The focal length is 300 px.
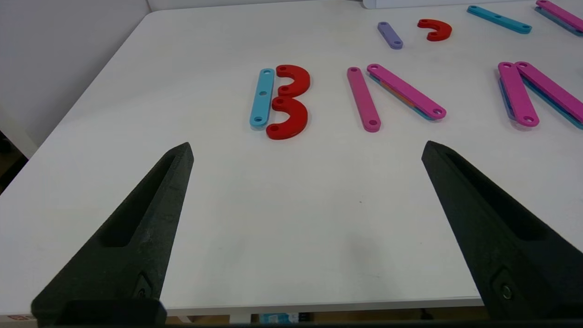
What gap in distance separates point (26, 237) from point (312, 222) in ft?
0.823

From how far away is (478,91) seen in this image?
0.355m

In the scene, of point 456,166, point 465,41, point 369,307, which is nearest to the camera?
point 456,166

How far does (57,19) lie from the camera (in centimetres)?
39.7

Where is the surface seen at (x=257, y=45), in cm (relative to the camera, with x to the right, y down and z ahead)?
(-5.5, -19.2, 47.9)

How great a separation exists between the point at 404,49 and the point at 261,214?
13.21 inches

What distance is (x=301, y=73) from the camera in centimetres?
39.3

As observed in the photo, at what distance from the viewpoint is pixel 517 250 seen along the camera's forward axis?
0.073 m

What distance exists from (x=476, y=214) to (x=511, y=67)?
377 mm

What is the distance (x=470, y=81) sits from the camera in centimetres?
36.9

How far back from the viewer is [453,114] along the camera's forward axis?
1.085ft

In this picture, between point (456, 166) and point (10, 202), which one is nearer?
point (456, 166)

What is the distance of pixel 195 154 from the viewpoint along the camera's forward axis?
1.036 ft

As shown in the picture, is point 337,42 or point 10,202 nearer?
point 10,202

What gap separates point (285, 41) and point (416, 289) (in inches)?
15.88

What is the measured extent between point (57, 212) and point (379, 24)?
0.504 m

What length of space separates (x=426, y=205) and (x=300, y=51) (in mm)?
302

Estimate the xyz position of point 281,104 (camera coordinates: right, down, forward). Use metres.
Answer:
(-0.012, -0.070, 0.353)

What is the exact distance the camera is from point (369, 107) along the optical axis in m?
0.340

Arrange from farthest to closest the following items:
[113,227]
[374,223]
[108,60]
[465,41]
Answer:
[108,60] > [465,41] > [374,223] > [113,227]

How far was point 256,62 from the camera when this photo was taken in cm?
43.9

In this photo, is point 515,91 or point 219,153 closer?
point 219,153

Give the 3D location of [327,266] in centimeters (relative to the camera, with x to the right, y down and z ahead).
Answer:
(2.7, 7.6, 22.4)
